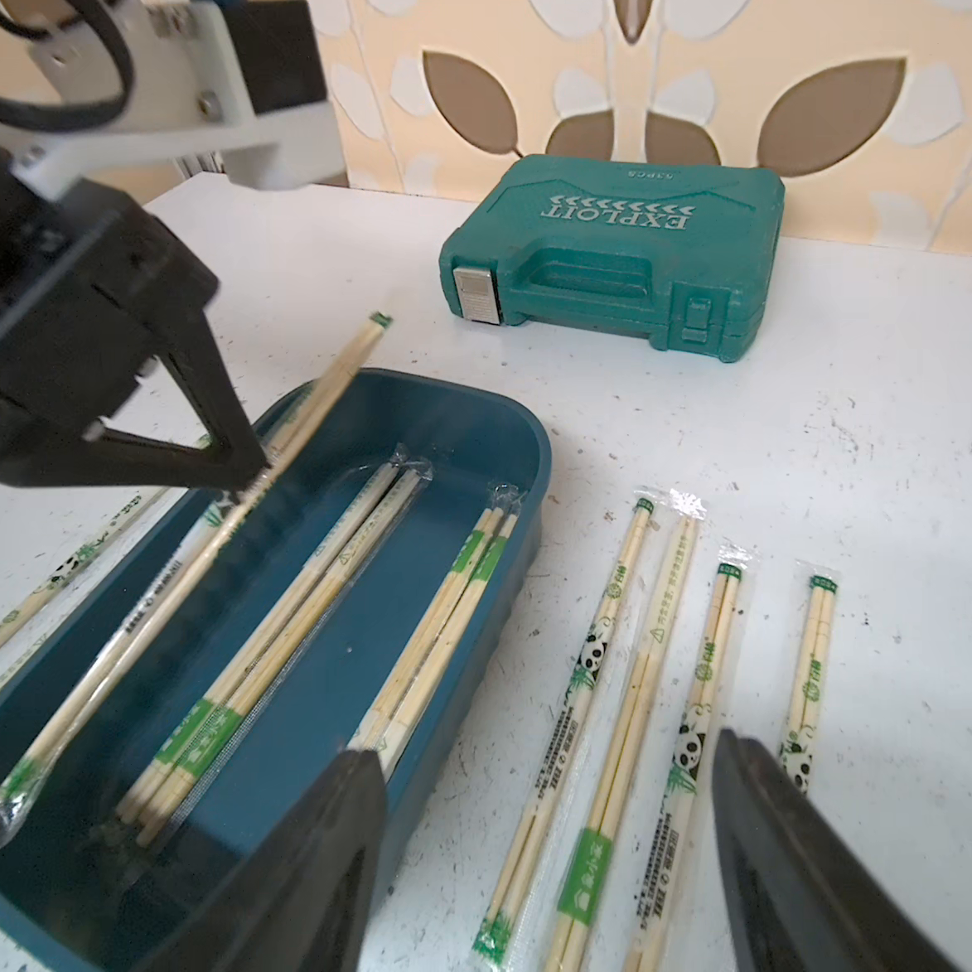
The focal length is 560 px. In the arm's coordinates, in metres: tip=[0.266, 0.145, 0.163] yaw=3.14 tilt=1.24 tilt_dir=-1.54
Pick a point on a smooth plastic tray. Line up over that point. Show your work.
Smooth plastic tray: pixel (41, 866)
Where the gripper would land: (578, 925)
Offset right in the picture ≈ -0.200 m
Offset up in the picture ≈ 0.015 m
Picture right, in the arm's axes = (cos(yaw), sin(yaw)) = (cos(3.14), sin(3.14)) = (-1.000, 0.002)
Picture up, in the arm's axes = (-sin(yaw), cos(yaw)) = (-0.002, -1.000)
Move = offset right × picture right + offset up × picture up = -0.200 × (-1.000, 0.002) + 0.015 × (-0.002, -1.000) = (0.200, -0.015) m
New position = tip + move = (0.266, 0.145) + (0.200, -0.015) = (0.466, 0.130) m
Length of the move = √(0.200² + (-0.015)²) = 0.201 m
Lined up before moving (within 0.02 m)? 0.201 ≥ 0.02, so no
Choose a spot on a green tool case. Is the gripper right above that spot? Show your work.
Green tool case: pixel (593, 244)
Where the gripper would land: (578, 925)
Offset right in the picture ≈ 0.032 m
Offset up in the picture ≈ 0.374 m
Picture right, in the arm's axes = (cos(yaw), sin(yaw)) = (cos(3.14), sin(3.14)) = (-1.000, 0.002)
Picture up, in the arm's axes = (-sin(yaw), cos(yaw)) = (-0.002, -1.000)
Move = offset right × picture right + offset up × picture up = 0.032 × (-1.000, 0.002) + 0.374 × (-0.002, -1.000) = (-0.033, -0.374) m
New position = tip + move = (0.266, 0.145) + (-0.033, -0.374) = (0.233, -0.229) m
Length of the move = √((-0.033)² + (-0.374)²) = 0.375 m
Lined up (within 0.02 m)? 0.375 ≥ 0.02, so no
